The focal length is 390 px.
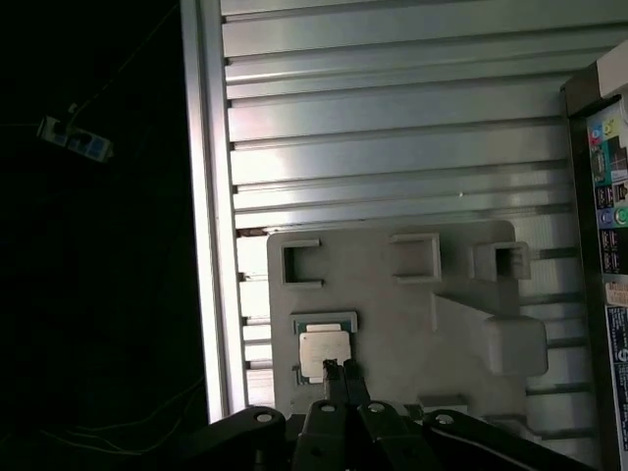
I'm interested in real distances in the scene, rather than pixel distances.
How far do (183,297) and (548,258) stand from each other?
1.04 metres

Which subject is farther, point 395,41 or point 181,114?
point 181,114

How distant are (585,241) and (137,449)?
1.31 m

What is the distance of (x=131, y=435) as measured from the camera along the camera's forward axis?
1.18 meters

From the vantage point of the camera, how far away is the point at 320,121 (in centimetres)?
35.3

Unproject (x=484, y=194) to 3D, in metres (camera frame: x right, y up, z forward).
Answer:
(0.153, 0.043, 0.345)

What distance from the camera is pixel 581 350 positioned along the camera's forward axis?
0.34 meters

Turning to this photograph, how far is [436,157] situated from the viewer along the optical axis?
0.35 meters

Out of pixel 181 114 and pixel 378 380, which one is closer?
pixel 378 380

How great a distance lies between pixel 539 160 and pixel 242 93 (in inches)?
10.76

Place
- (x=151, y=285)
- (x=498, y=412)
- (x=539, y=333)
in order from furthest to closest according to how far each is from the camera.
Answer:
(x=151, y=285) > (x=498, y=412) > (x=539, y=333)

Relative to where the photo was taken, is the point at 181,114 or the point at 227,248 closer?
the point at 227,248

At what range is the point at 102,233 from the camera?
1.18 meters

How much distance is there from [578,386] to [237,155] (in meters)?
0.36

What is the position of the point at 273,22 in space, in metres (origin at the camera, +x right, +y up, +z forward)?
(-0.036, 0.204, 0.357)

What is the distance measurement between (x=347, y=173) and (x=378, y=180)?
0.03 meters

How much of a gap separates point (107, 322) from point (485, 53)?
1215 mm

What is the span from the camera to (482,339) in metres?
0.21

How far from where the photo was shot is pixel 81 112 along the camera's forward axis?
1198 mm

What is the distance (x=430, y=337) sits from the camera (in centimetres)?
33.7

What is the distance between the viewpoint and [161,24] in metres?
1.20

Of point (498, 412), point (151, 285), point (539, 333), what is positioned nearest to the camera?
point (539, 333)

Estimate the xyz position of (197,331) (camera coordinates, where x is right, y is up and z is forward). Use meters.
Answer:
(-0.345, -0.266, 1.171)
